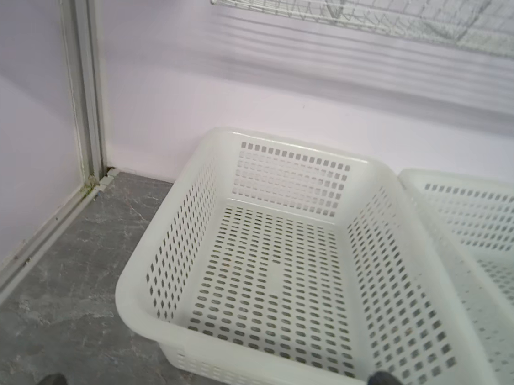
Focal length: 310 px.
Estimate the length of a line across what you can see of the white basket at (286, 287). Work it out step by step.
True span ≈ 26.5 cm
Edges: (149, 225), (470, 324)
Span in pixels = √((470 − 149)² + (324 − 225)²) = 336 px
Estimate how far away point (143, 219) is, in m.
0.447
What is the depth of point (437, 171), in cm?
44.4
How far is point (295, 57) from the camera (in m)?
0.431
